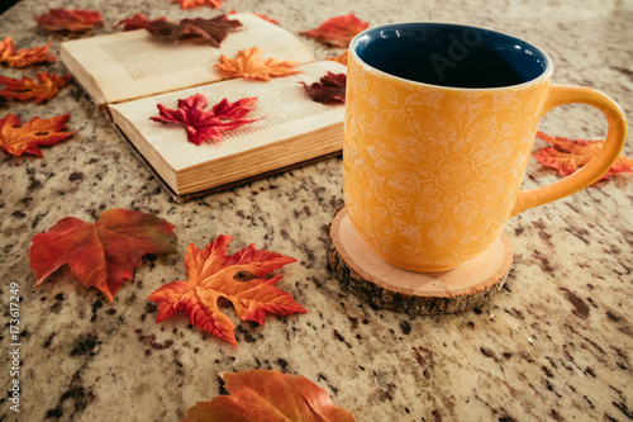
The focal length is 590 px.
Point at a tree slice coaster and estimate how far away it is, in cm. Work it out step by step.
Pixel: (412, 283)
Edges: (328, 261), (501, 287)
Apparent span = sqrt((501 - 328)**2 + (287 - 261)**2) = 175 px
Physical span ~ 8.7 cm
Depth = focal length * physical span / apparent span = 590 * 8.7 / 175 = 29.3 cm
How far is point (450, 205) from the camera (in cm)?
26.0
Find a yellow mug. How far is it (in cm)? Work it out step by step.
Pixel: (450, 140)
Edges: (351, 221), (548, 58)
Apparent span = sqrt((548 - 351)**2 + (221 - 58)**2) = 256 px
Physical span ~ 11.4 cm
Depth = focal length * physical span / apparent span = 590 * 11.4 / 256 = 26.3 cm
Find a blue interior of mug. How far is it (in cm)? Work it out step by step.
Pixel: (450, 56)
Edges: (351, 43), (548, 63)
Apparent span = sqrt((548 - 351)**2 + (63 - 43)**2) = 198 px
Physical span ~ 9.8 cm
Depth = focal length * physical span / apparent span = 590 * 9.8 / 198 = 29.2 cm
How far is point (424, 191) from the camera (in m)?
0.258
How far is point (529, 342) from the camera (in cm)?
28.3
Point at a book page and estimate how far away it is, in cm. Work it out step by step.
Pixel: (170, 60)
Edges: (71, 70), (301, 42)
Apparent span = sqrt((301 - 71)**2 + (70 - 42)**2) = 232 px
Physical span ~ 18.4 cm
Depth = focal length * physical span / apparent span = 590 * 18.4 / 232 = 46.8 cm
